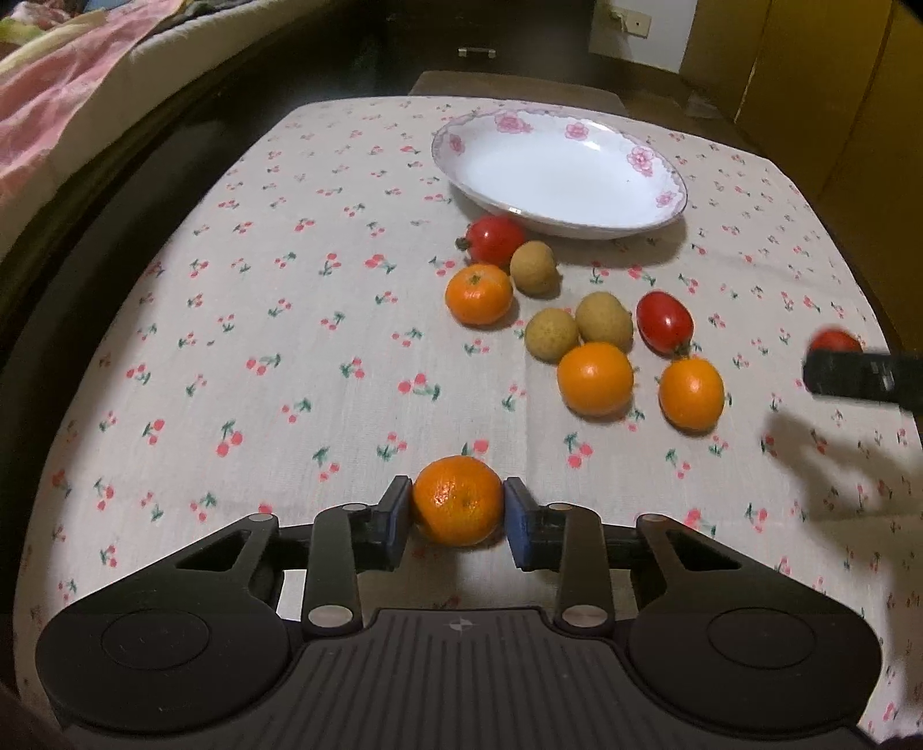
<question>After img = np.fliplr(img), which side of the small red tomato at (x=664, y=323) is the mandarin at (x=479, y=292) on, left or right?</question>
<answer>right</answer>
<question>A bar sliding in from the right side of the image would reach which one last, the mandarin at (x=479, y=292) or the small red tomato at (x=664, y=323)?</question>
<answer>the mandarin</answer>
